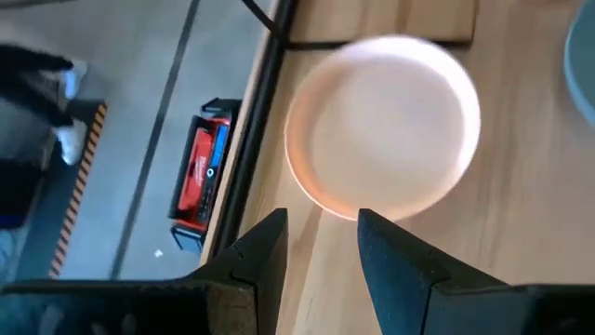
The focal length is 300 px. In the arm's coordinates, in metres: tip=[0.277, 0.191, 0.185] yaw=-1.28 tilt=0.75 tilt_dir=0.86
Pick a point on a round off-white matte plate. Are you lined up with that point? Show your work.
Round off-white matte plate: pixel (383, 122)
Spot straight below the gripper: (408, 239)
Offset right in the image ≈ -0.012 m
Offset up in the image ≈ 0.117 m
Image right, in the arm's axes = (cos(yaw), sin(yaw)) = (cos(-1.28), sin(-1.28)) = (0.287, -0.958)
Image up, in the arm's axes = (-sin(yaw), cos(yaw)) = (0.958, 0.287)
Move = offset right × image right + offset up × image up = -0.012 × (0.287, -0.958) + 0.117 × (0.958, 0.287) = (0.109, 0.045) m
New position = tip + move = (0.277, 0.191) + (0.109, 0.045) = (0.386, 0.236) m
Length of the move = √(0.109² + 0.045²) = 0.118 m
Lined up (within 0.02 m)? 0.118 ≥ 0.02, so no
